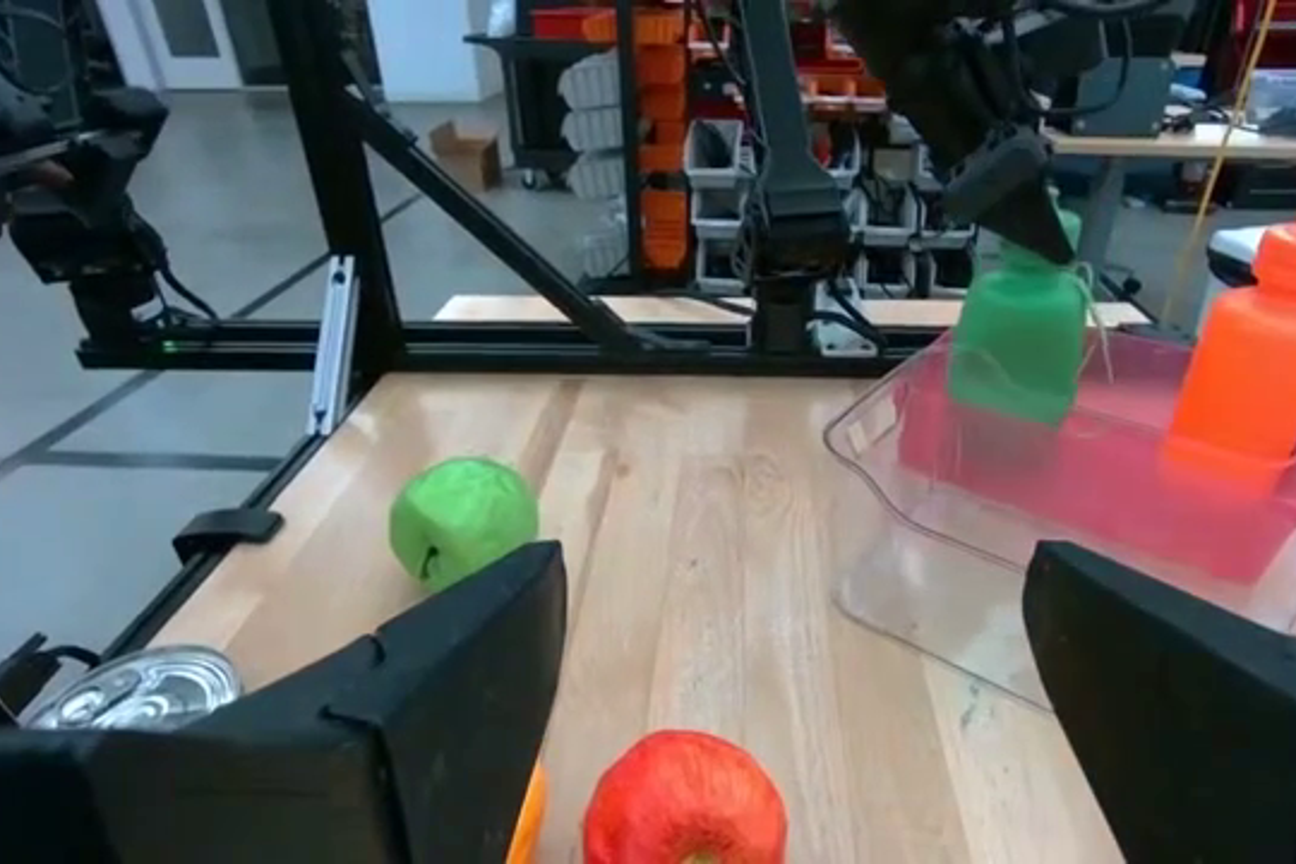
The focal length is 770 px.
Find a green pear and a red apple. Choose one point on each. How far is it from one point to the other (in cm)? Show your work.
Green pear: pixel (464, 507), depth ≈ 41.6 cm
Red apple: pixel (682, 807), depth ≈ 26.2 cm
Difference in the image plane ≈ 15.4 cm
Depth difference = 41.6 - 26.2 = 15.4 cm
Distance = √(difference in the image plane² + depth difference²) = √(15.4² + 15.4²) = 21.8 cm
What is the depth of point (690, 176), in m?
2.459
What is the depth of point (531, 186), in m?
3.883
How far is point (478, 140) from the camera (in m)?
3.752
